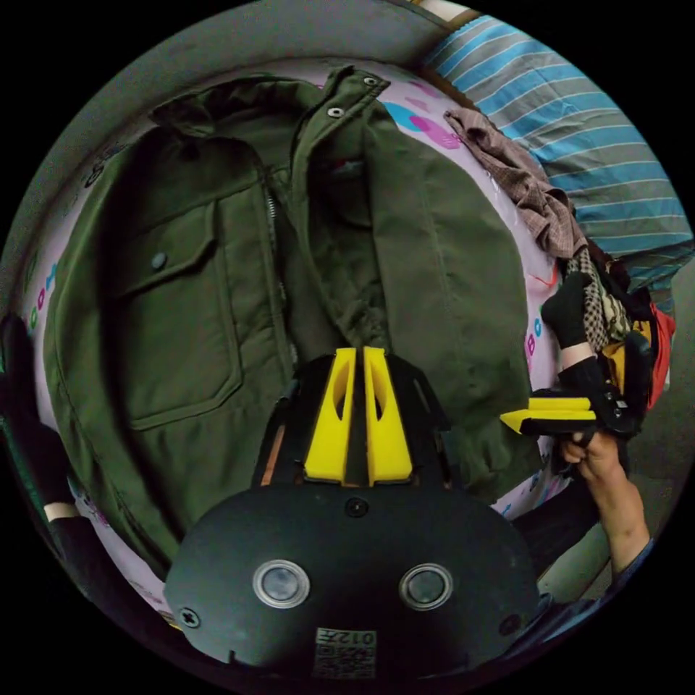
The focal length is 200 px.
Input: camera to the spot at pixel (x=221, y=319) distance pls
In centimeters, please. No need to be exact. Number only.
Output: 15
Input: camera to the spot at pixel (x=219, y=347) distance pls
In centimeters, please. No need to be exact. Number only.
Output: 15
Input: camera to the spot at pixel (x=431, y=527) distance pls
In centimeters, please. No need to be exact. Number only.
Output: 4
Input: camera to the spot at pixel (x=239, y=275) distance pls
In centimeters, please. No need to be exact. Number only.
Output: 15
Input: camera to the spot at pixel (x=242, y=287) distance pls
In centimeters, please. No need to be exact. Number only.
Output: 15
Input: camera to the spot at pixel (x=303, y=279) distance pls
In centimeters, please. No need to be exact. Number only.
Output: 16
